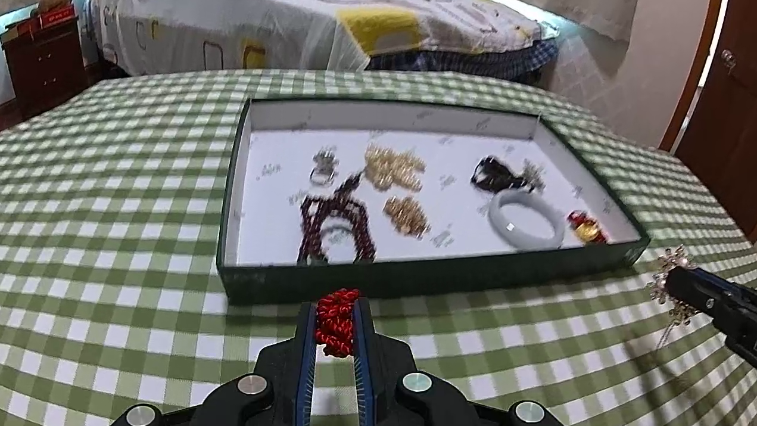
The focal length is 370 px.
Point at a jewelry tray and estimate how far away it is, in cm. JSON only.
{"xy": [259, 225], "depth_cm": 24.9}
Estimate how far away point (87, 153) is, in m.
0.310
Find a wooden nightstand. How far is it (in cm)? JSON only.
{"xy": [47, 72], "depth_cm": 137.6}
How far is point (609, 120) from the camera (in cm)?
136.4
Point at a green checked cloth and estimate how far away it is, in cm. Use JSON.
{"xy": [57, 292], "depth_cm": 18.7}
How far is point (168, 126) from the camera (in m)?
0.351
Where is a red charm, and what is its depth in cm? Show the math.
Position in the image: (335, 308)
Edges: (331, 355), (339, 290)
Apparent size = sqrt((339 - 331)**2 + (355 - 290)**2) = 65 px
Real size ~ 2.3 cm
Distance = focal length * real size / apparent size = 370 * 2.3 / 65 = 13.1 cm
